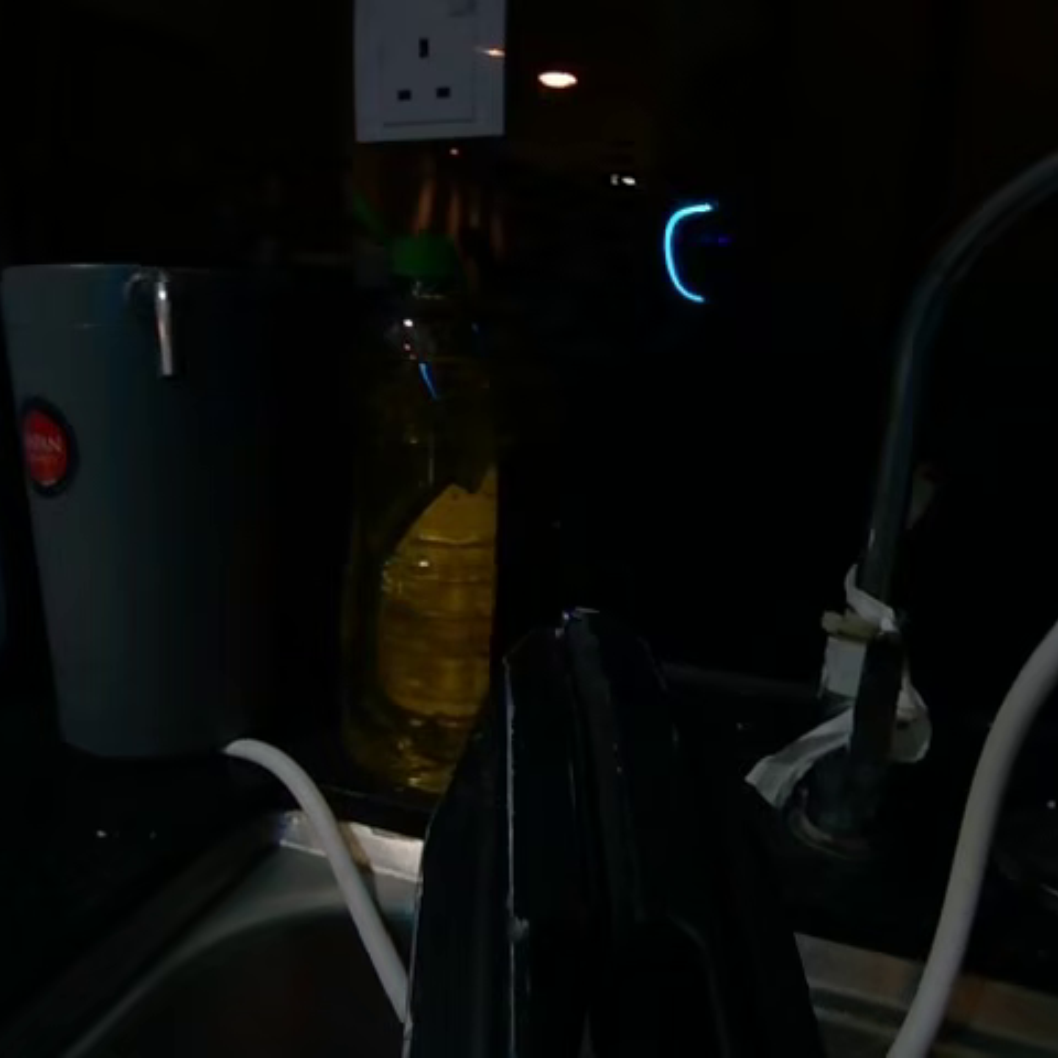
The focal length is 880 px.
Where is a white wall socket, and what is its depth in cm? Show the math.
Location: (428, 56)
Opposite edges: (355, 71), (501, 71)
Apparent size = 501 − 355 = 146 px
Actual size ≈ 7.6 cm
Distance = focal length × actual size / apparent size = 880 × 7.6 / 146 = 45.8 cm
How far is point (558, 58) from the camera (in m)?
0.41
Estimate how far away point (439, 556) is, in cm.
42.1
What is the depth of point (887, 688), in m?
0.33
